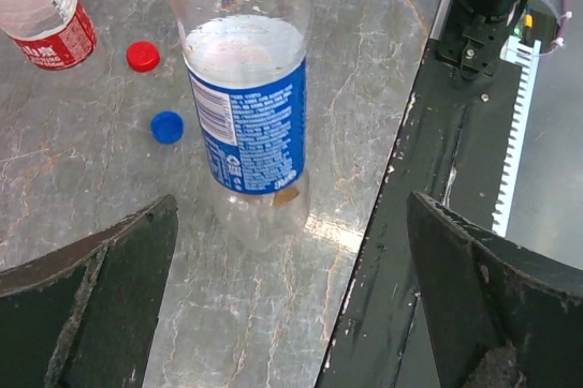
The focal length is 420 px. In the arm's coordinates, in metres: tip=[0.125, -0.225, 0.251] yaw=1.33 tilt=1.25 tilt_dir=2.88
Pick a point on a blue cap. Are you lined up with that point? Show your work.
Blue cap: pixel (168, 123)
Where the gripper would land if lowered straight down: (273, 276)
Error right in the picture ≈ -0.105 m
Error up in the picture ≈ 0.141 m
Picture right, in the arm's axes = (cos(yaw), sin(yaw)) = (cos(1.33), sin(1.33)) = (0.238, 0.971)
Picture up, in the arm's axes = (-sin(yaw), cos(yaw)) = (-0.971, 0.238)
Move = error right × picture right + error up × picture up = -0.105 × (0.238, 0.971) + 0.141 × (-0.971, 0.238) = (-0.162, -0.068) m
Goal = tip + move = (0.125, -0.225) + (-0.162, -0.068) = (-0.037, -0.293) m
Distance to move = √((-0.162)² + (-0.068)²) = 0.176 m
Lined up (within 0.02 m)? 0.176 ≥ 0.02, so no
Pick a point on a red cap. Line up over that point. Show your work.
Red cap: pixel (142, 54)
Where the gripper would land if lowered straight down: (273, 276)
Error right in the picture ≈ -0.137 m
Error up in the picture ≈ 0.215 m
Picture right, in the arm's axes = (cos(yaw), sin(yaw)) = (cos(1.33), sin(1.33)) = (0.238, 0.971)
Picture up, in the arm's axes = (-sin(yaw), cos(yaw)) = (-0.971, 0.238)
Move = error right × picture right + error up × picture up = -0.137 × (0.238, 0.971) + 0.215 × (-0.971, 0.238) = (-0.241, -0.082) m
Goal = tip + move = (0.125, -0.225) + (-0.241, -0.082) = (-0.116, -0.307) m
Distance to move = √((-0.241)² + (-0.082)²) = 0.255 m
Already lined up (within 0.02 m)? 0.255 ≥ 0.02, so no
